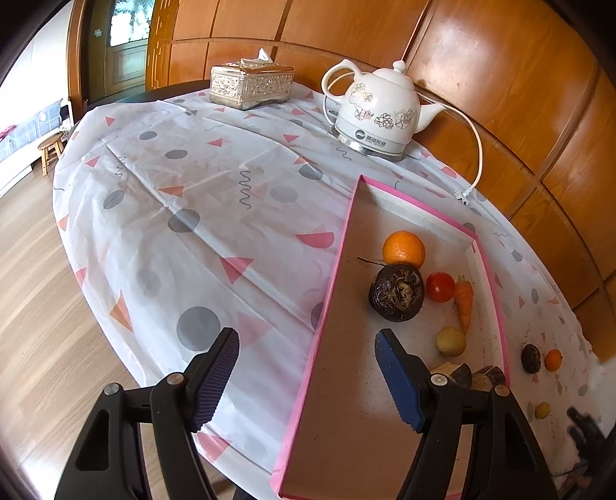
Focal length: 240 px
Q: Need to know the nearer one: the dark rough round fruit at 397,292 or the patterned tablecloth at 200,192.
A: dark rough round fruit
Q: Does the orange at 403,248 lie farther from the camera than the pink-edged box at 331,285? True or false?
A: true
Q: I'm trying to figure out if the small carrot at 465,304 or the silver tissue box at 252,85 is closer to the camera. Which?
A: small carrot
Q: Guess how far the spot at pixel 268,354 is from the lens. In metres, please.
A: 0.140
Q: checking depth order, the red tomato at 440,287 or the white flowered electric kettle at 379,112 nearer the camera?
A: red tomato
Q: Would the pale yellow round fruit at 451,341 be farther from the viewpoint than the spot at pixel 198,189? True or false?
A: false
